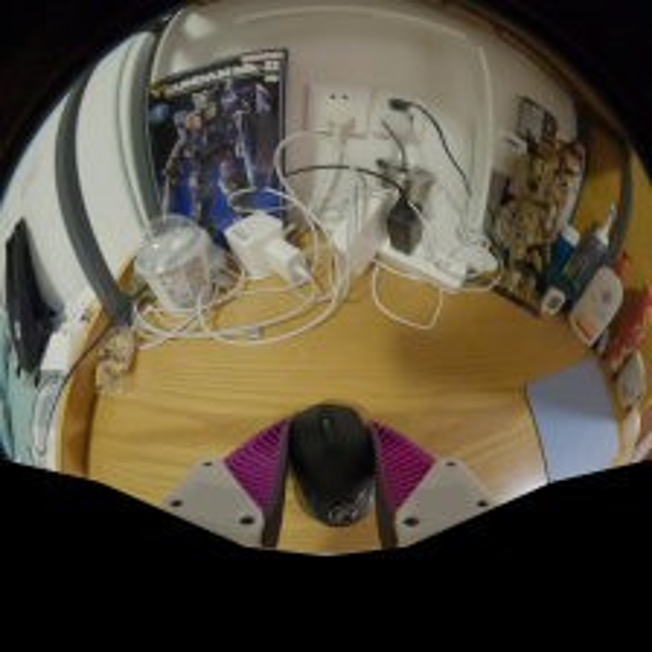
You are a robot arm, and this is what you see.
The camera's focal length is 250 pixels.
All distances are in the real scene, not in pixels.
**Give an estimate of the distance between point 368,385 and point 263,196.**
Roughly 28.7cm.

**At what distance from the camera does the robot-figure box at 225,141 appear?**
Looks like 24.7cm.

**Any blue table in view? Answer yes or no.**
no

